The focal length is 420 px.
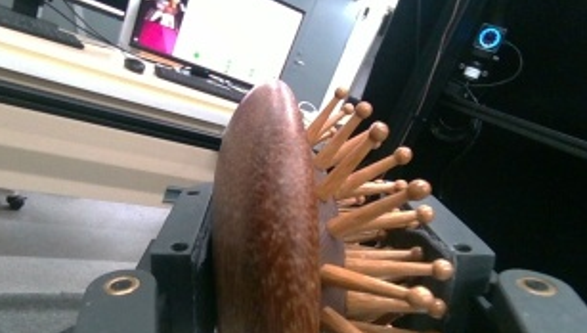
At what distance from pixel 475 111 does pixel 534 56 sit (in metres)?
0.21

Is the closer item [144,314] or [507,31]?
[144,314]

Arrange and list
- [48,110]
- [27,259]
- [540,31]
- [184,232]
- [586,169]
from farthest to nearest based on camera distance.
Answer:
[27,259]
[540,31]
[586,169]
[48,110]
[184,232]

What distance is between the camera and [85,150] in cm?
123.4

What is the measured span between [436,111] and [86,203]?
61.38 inches

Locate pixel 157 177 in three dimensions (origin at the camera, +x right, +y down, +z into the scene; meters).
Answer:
(-0.467, 0.036, 1.392)

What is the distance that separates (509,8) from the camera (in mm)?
1328

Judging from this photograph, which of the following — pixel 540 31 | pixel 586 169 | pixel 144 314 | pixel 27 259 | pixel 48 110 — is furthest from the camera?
pixel 27 259

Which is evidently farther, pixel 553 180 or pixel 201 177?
pixel 201 177

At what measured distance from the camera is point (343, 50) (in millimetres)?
5324

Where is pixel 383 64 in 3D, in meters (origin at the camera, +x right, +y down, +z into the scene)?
(0.271, -0.312, 1.318)

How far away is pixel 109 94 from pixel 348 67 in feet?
14.90

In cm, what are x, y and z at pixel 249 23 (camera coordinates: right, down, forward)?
(-17.7, -55.7, 165.6)

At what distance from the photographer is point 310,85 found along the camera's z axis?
17.467 feet

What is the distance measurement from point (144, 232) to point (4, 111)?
0.91 m

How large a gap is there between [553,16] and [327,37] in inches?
162.28

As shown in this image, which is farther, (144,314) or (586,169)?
(586,169)

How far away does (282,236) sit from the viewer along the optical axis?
0.230 ft

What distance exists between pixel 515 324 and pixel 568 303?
11 mm

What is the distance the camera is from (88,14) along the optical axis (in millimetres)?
1649

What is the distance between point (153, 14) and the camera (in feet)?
4.92

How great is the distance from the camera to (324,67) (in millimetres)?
5315

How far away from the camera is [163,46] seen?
1555 mm
